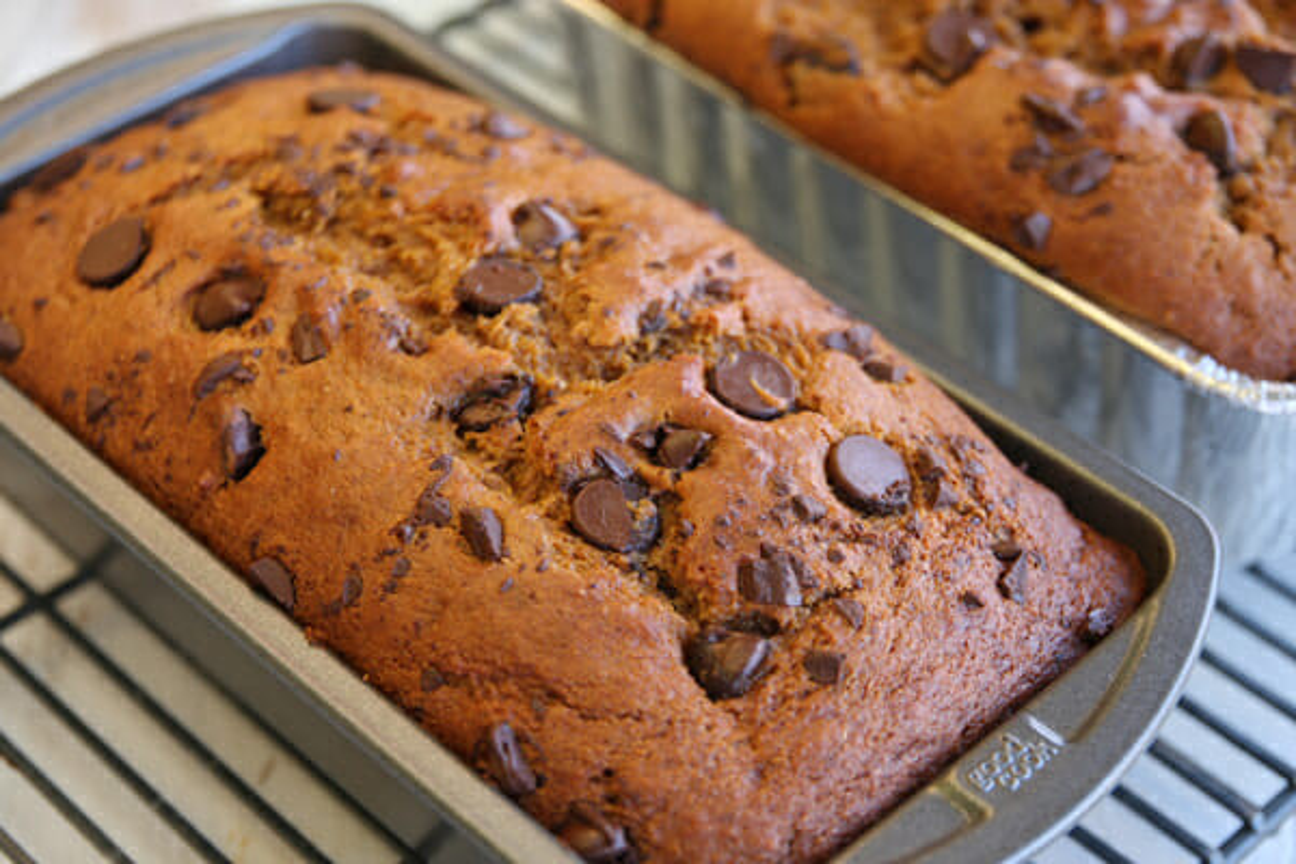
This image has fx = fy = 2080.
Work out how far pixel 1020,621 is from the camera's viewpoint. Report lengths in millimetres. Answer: approximately 281 millimetres
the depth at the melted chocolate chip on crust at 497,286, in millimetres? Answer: approximately 299 millimetres
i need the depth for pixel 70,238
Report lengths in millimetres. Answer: approximately 318 millimetres
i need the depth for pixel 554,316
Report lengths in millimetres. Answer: approximately 300 millimetres
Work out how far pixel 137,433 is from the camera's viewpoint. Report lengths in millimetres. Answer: approximately 297 millimetres
